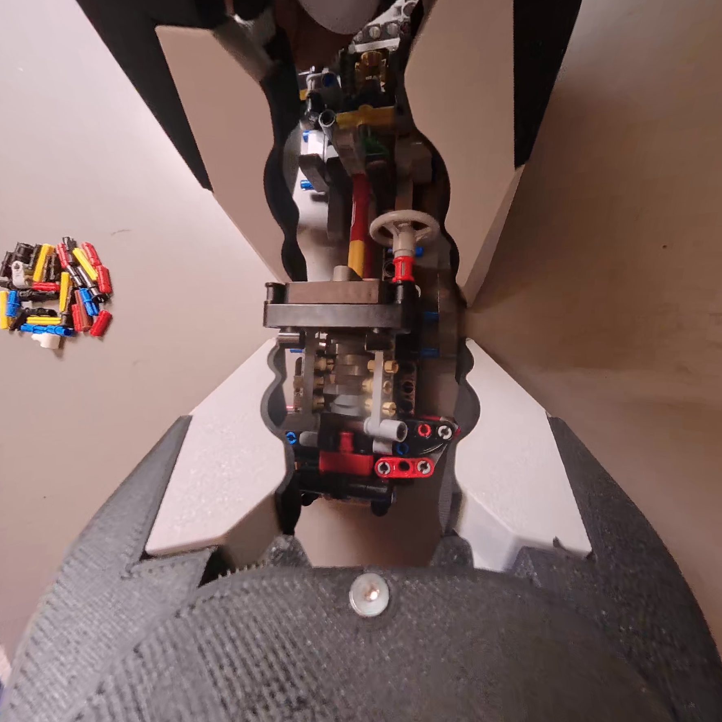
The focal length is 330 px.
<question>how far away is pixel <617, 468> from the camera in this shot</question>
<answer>Maybe 13.6 cm.</answer>
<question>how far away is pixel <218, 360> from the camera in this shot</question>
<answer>Maybe 18.1 cm.</answer>
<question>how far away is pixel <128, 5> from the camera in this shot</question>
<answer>Maybe 7.8 cm.</answer>
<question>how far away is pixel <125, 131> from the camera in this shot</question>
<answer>Maybe 20.1 cm.</answer>
